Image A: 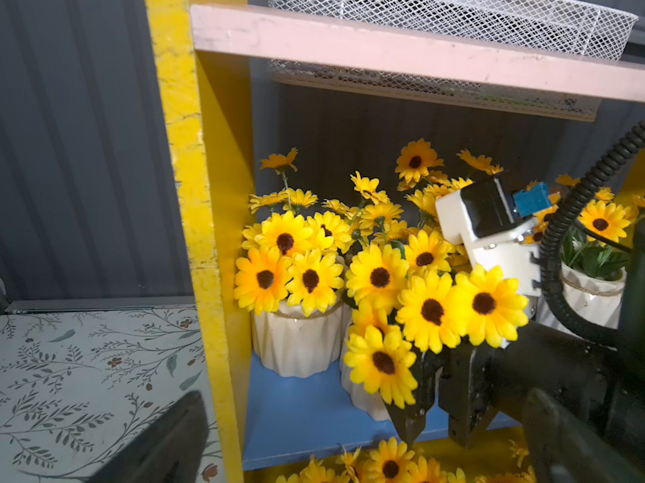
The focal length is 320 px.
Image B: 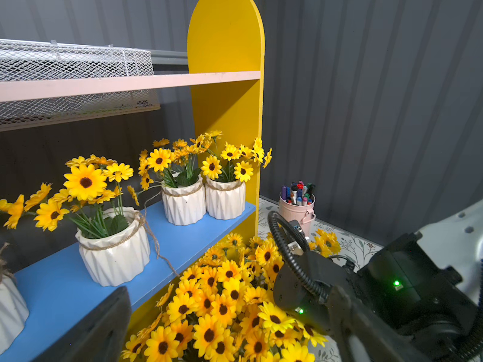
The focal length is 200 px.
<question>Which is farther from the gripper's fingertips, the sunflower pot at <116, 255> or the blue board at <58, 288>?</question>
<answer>The blue board</answer>
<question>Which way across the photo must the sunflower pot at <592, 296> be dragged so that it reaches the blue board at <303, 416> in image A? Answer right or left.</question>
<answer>Left</answer>
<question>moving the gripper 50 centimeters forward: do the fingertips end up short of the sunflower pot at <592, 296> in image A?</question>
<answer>No</answer>
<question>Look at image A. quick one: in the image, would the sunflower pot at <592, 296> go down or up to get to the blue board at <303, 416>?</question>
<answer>Down</answer>
